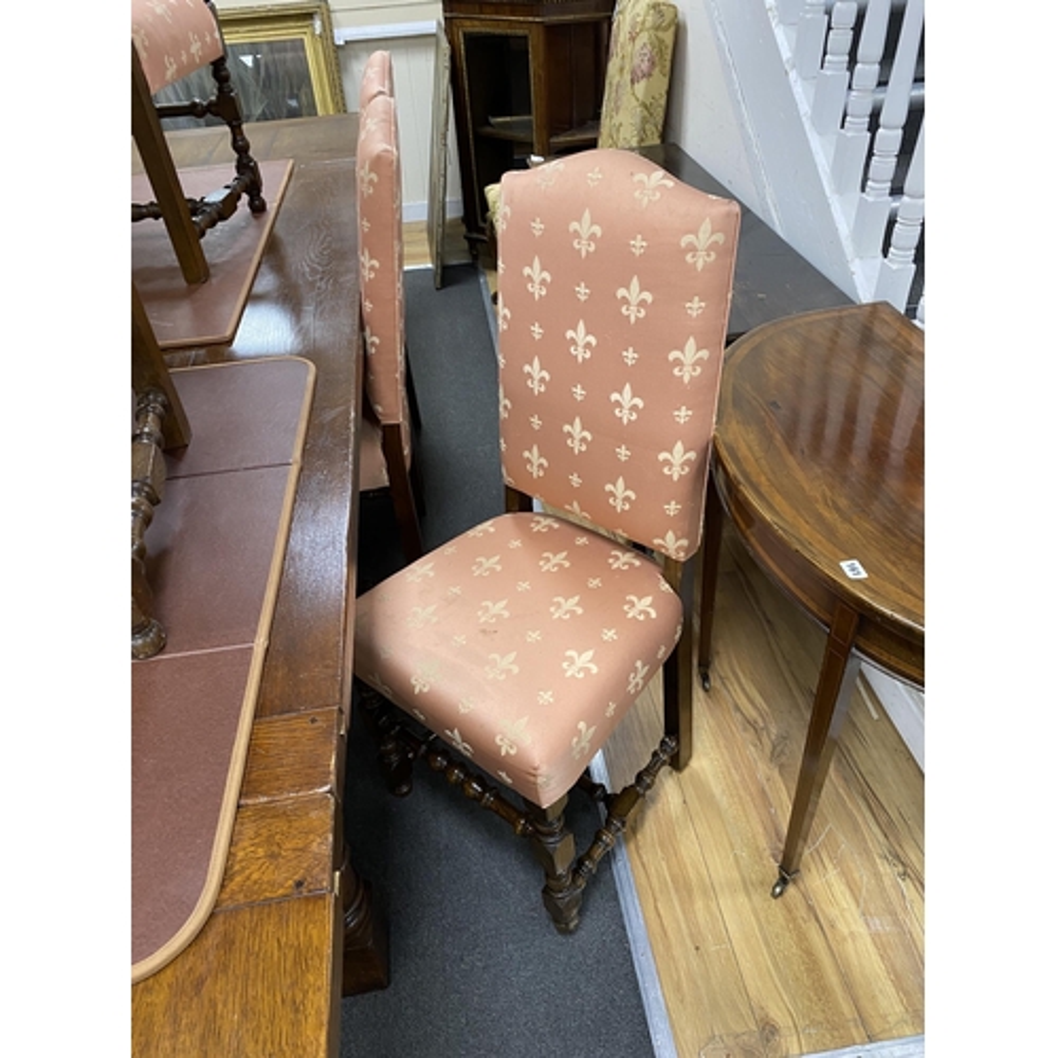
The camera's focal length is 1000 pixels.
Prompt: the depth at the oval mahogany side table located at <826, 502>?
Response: Around 57.6 inches.

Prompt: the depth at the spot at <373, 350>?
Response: Around 77.0 inches.

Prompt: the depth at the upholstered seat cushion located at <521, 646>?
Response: Around 64.0 inches.

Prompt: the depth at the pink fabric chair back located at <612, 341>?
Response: Around 61.7 inches.

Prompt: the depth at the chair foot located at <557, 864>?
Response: Around 67.7 inches.

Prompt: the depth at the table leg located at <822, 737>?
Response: Around 63.9 inches.

